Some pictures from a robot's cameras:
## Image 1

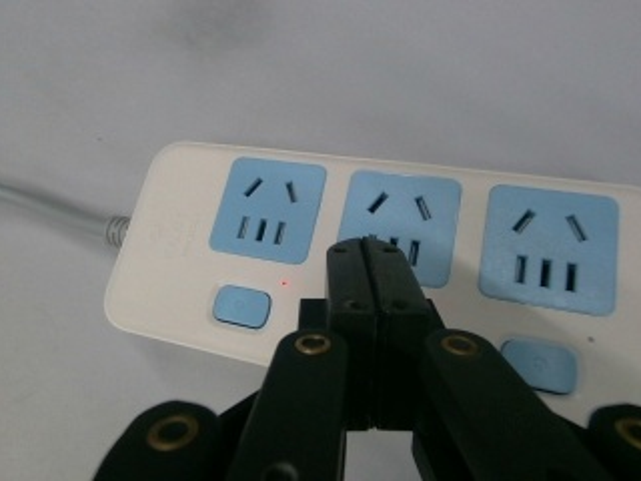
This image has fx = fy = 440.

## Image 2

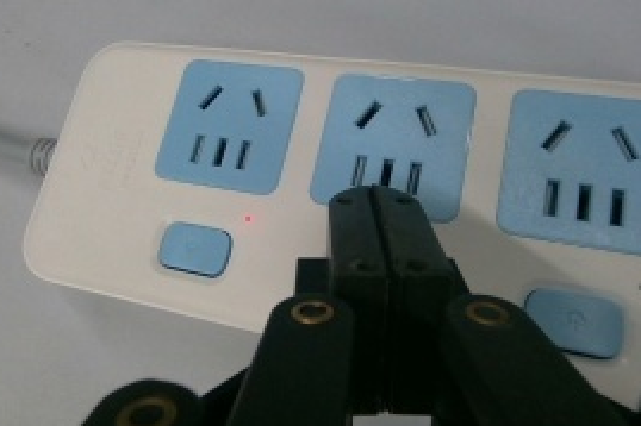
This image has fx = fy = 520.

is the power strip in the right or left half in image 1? right
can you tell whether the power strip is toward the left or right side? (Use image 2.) right
